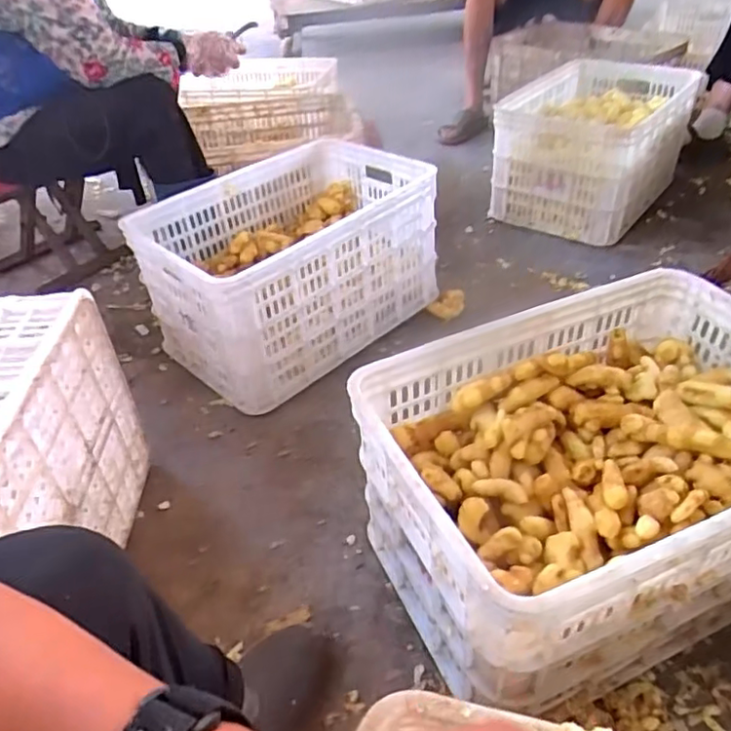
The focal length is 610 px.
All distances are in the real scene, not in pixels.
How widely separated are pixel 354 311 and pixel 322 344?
0.305 ft

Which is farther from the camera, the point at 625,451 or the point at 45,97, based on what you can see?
the point at 45,97

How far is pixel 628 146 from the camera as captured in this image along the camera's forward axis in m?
1.331

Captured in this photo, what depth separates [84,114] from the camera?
1.229 metres

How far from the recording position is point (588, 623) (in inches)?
22.65

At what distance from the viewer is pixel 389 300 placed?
1240mm

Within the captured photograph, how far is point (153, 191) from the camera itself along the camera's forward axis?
1.307 meters

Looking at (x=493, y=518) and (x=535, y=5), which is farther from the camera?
(x=535, y=5)

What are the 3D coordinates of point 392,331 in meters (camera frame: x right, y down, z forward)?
(0.055, -0.070, 1.272)

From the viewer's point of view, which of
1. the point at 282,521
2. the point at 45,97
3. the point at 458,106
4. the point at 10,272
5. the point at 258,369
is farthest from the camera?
the point at 458,106

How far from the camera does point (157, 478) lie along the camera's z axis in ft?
3.299

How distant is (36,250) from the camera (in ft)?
5.106

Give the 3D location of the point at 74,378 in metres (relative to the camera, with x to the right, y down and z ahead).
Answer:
(-0.371, 0.017, 0.784)

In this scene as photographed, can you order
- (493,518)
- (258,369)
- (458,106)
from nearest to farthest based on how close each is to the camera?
(493,518)
(258,369)
(458,106)

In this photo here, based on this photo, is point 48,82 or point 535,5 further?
point 535,5

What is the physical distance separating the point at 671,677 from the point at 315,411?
64.8 centimetres

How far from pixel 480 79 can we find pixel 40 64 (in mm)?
1494

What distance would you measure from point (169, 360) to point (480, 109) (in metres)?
1.517

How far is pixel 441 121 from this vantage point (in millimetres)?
2291

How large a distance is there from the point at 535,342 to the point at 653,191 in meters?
1.024

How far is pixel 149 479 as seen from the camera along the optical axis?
39.47 inches

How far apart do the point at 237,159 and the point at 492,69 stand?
1107 millimetres

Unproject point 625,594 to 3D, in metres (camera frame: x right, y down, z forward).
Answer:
(0.229, 0.201, 0.541)
